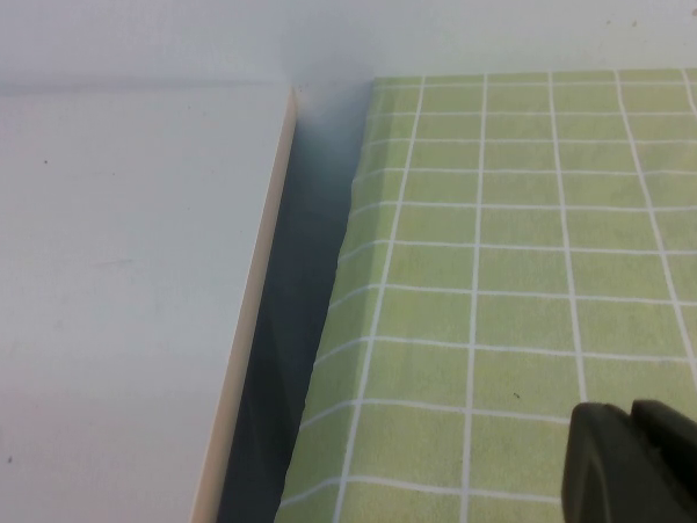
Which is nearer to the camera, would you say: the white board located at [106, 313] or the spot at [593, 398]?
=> The spot at [593, 398].
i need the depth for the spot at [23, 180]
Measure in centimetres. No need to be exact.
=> About 54 cm.
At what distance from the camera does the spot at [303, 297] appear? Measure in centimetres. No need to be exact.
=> About 75 cm.
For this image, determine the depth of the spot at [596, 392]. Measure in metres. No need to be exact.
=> About 0.31 m.
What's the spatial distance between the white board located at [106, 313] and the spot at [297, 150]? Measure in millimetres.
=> About 286 mm.
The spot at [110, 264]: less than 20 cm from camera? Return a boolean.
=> False
